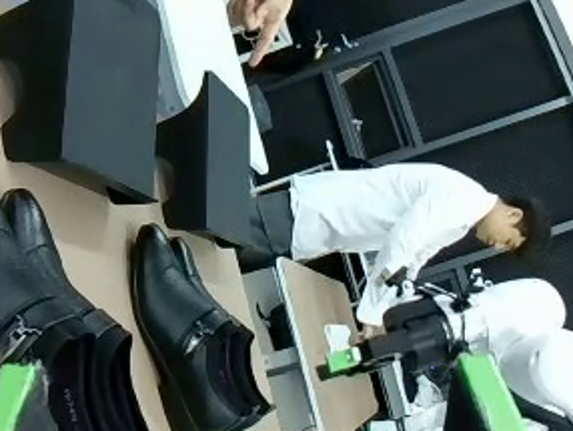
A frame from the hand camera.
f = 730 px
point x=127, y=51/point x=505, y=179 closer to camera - point x=127, y=51
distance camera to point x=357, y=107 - 4503 millimetres
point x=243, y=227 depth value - 1176 millimetres
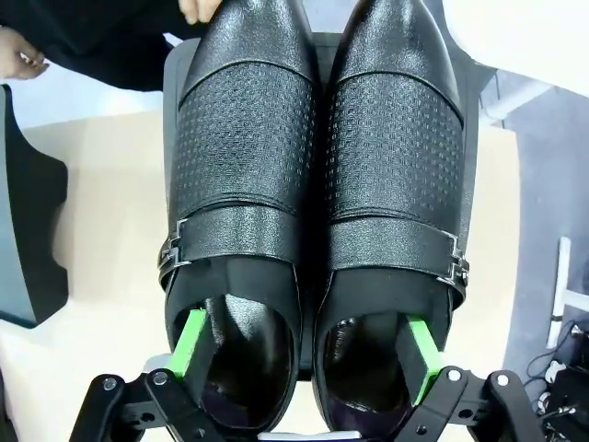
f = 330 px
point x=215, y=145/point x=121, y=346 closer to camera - point x=215, y=145
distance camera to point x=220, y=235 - 128 millimetres
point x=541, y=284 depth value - 1122 millimetres
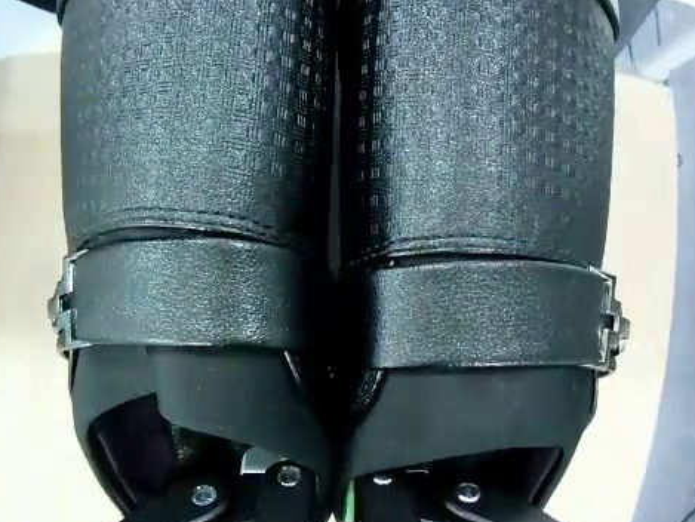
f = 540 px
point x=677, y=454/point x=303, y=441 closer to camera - point x=303, y=441
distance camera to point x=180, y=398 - 104 millimetres
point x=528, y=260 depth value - 109 millimetres
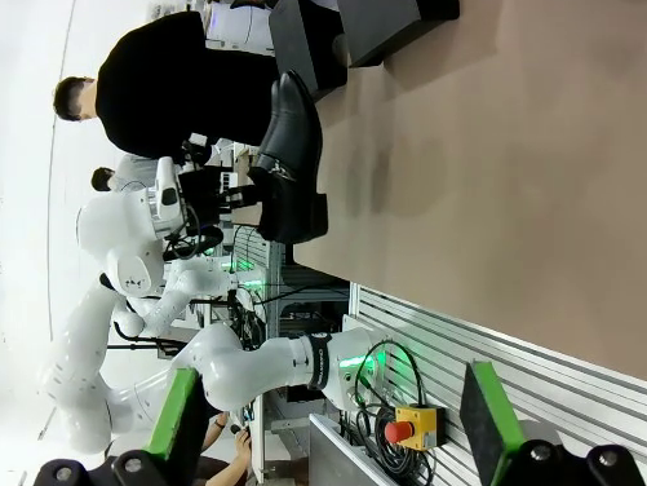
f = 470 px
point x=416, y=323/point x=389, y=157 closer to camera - point x=389, y=157
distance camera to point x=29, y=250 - 4282 millimetres
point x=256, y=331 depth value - 2234 millimetres
